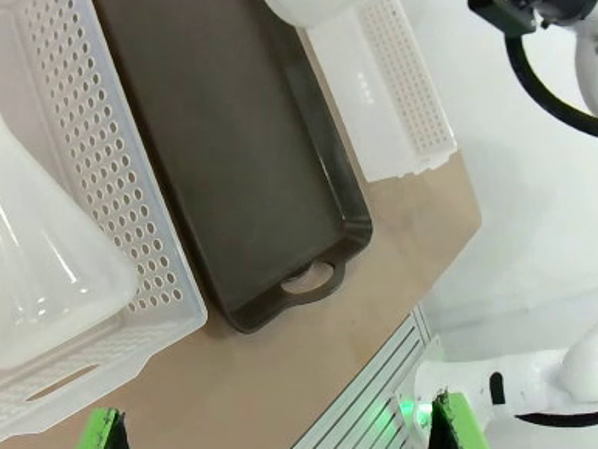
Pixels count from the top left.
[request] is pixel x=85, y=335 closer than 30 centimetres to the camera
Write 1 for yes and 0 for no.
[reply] 0
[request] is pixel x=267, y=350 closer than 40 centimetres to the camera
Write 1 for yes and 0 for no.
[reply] 0
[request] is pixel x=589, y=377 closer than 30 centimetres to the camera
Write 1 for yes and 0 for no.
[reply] 0
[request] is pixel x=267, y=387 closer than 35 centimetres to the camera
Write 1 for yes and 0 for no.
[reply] 0
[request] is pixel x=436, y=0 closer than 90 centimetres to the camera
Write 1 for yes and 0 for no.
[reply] 0
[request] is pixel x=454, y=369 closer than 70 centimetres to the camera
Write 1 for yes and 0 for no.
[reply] 0
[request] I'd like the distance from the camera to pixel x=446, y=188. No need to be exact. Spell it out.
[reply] ninety-eight centimetres
